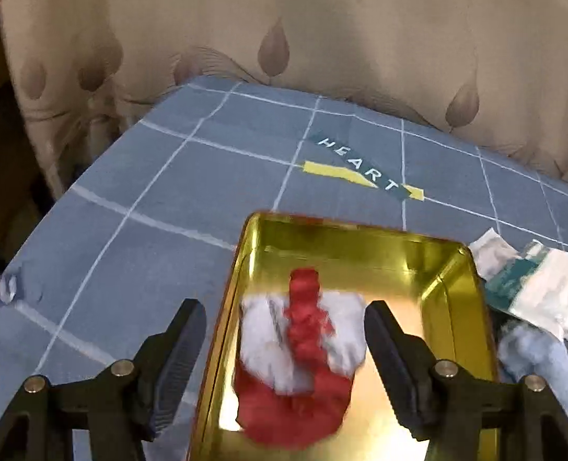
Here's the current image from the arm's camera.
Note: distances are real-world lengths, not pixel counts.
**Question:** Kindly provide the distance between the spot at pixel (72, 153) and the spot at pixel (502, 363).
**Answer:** About 0.764 m

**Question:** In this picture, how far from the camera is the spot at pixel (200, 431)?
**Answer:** About 0.133 m

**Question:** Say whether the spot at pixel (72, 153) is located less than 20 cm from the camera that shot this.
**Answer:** No

